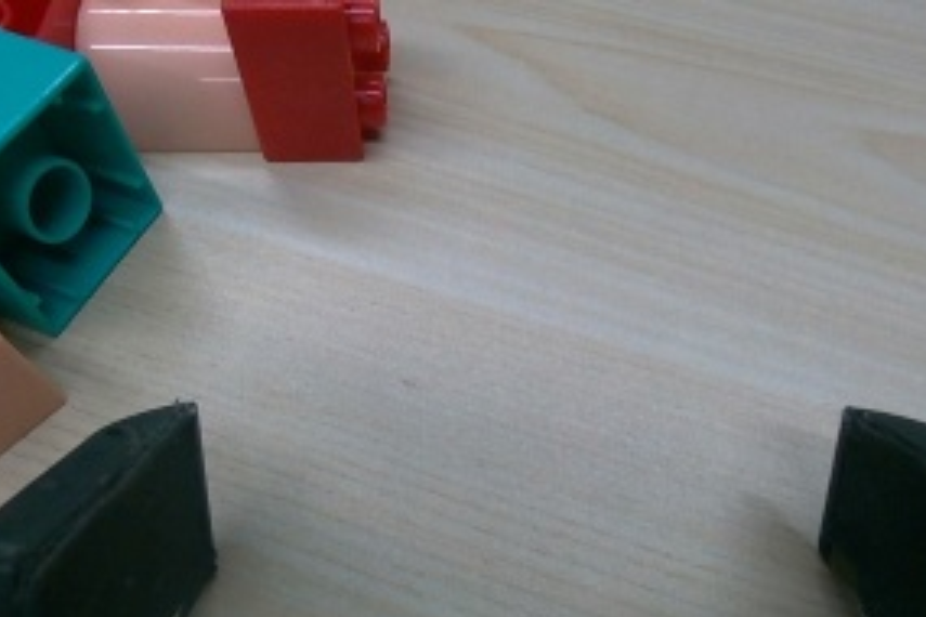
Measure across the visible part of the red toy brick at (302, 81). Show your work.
True size ≈ 2.5 cm
Endpoints: (245, 81), (385, 81)
Size in pixels = 385 − 245 = 140 px
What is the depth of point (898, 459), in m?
0.074
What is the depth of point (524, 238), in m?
0.128
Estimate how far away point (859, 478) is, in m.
0.081
